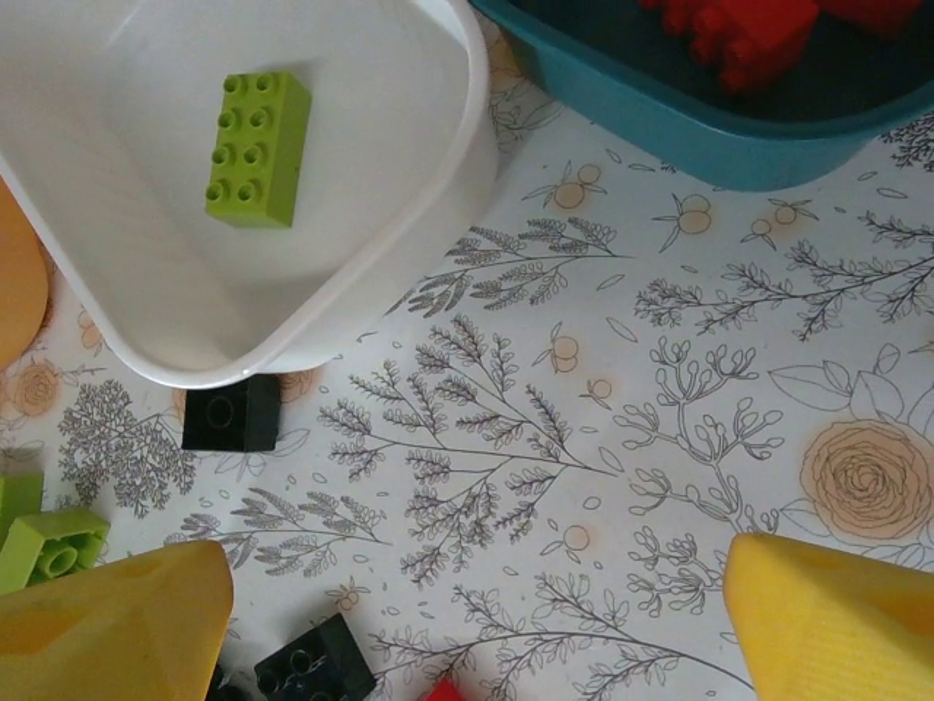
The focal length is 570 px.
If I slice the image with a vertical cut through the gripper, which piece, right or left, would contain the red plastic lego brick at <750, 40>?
Right
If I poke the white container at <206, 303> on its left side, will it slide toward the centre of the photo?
Yes
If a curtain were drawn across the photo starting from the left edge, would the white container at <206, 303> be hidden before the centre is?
Yes
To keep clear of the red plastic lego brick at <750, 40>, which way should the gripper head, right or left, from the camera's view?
Left
